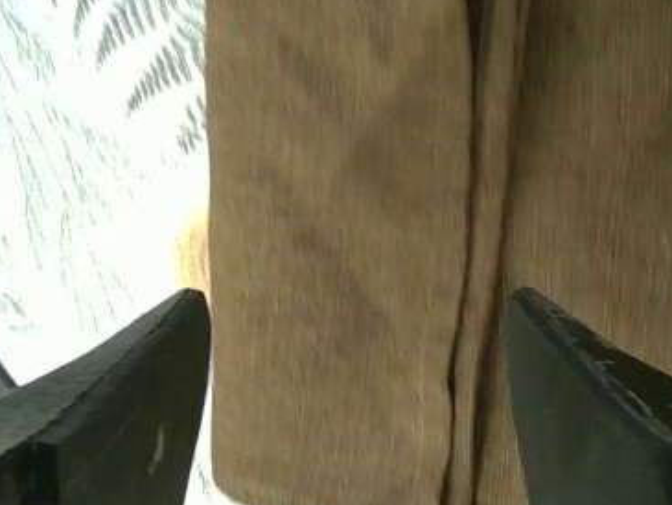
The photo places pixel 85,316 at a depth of 27.7 centimetres.
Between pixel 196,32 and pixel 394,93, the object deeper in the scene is pixel 196,32.
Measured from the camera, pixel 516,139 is 16.8 centimetres away.
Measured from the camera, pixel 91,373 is 10.2 centimetres away.
